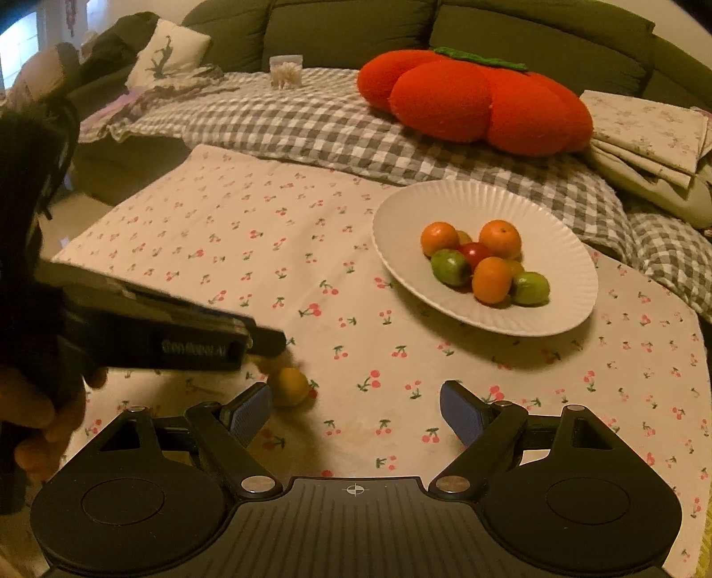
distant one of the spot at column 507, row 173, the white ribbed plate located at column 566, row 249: the spot at column 507, row 173
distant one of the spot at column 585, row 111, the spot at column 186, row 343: the spot at column 585, row 111
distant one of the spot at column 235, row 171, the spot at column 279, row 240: the spot at column 235, row 171
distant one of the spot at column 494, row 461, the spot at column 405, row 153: the spot at column 405, row 153
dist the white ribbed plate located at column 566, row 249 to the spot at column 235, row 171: 444 millimetres
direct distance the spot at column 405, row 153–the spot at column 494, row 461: 395 millimetres
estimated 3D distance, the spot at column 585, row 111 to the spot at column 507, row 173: 184 millimetres
